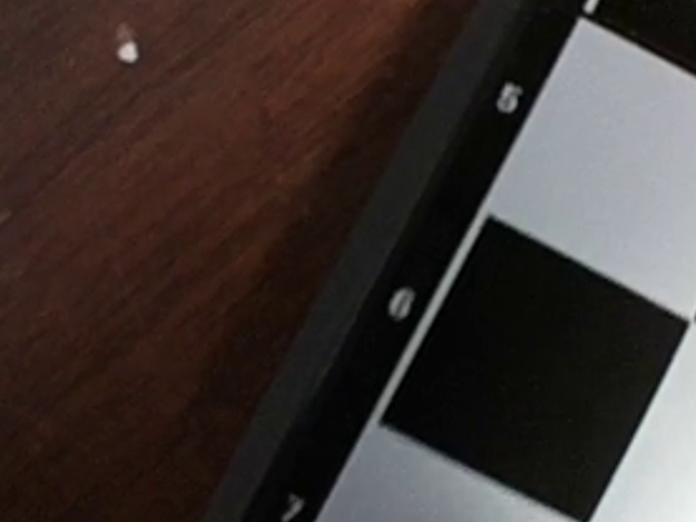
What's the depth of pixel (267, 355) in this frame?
0.129 metres.
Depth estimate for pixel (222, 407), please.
0.129 metres.
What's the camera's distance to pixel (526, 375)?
0.109 metres.
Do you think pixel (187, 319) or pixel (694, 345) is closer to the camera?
Pixel (694, 345).
